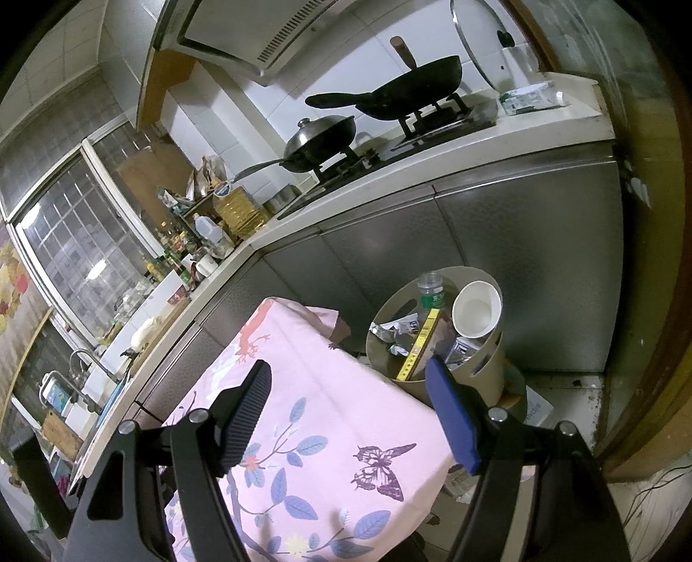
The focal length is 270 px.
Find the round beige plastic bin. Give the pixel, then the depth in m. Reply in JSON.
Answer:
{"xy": [437, 346], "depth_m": 0.352}

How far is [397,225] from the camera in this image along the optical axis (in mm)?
565

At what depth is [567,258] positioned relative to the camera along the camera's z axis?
374mm

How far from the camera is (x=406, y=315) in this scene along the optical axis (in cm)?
45.8

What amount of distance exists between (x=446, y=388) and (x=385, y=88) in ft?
1.925

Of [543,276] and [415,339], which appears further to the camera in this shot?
[543,276]

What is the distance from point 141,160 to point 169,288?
84.2 centimetres

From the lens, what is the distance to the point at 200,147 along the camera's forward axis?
3.571 ft

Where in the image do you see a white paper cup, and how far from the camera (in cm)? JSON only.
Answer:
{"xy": [475, 313], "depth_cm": 32.2}

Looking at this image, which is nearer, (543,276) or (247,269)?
(543,276)

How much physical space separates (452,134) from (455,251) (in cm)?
24.6

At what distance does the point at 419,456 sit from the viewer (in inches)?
8.28

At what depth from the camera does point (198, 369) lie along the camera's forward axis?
0.803 meters

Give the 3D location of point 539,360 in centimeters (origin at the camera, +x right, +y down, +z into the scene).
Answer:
(54.8, 18.8, 60.8)

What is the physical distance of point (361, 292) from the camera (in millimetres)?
829

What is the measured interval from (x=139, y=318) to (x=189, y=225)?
53.8 cm

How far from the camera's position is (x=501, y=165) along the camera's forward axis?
1.126 feet

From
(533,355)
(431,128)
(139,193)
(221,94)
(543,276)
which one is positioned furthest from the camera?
(139,193)

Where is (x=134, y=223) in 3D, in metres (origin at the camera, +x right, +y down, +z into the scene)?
(-1.185, -0.393, 1.072)
